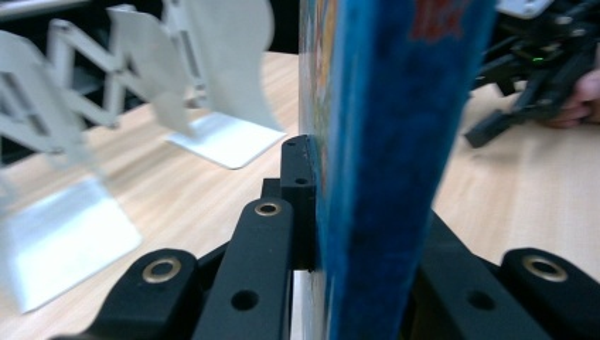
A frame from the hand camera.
How far from the camera would you say the spot at <297, 145> is?
Options: 17.3 cm | 12.3 cm
Answer: 12.3 cm
If I'm looking through this camera, how far away is the spot at <276, 101>?
Options: 30.7 cm | 45.8 cm | 68.4 cm
Answer: 45.8 cm
Okay, how far behind the spot at <241, 224> does the spot at <70, 318> sit?
Options: 13.7 cm | 3.3 cm | 28.2 cm | 6.7 cm
Answer: 13.7 cm
Give me the depth of the spot at <534, 223>.
Options: 23.8 cm | 35.1 cm | 16.1 cm
Answer: 23.8 cm
Checking: how far is the spot at <534, 223> from the spot at <70, 318>?
Options: 59.4 cm | 101.6 cm | 34.8 cm
Answer: 34.8 cm
How far do you reckon the spot at <276, 101> is from the spot at <297, 145>?
Options: 34.9 cm | 14.6 cm | 22.6 cm
Answer: 34.9 cm
The spot at <258, 225> — depth?
Options: 7.2 cm | 12.3 cm
Answer: 7.2 cm
What depth does the camera see the spot at <505, 269> at?
Options: 2.9 cm | 1.3 cm | 6.2 cm
Answer: 6.2 cm
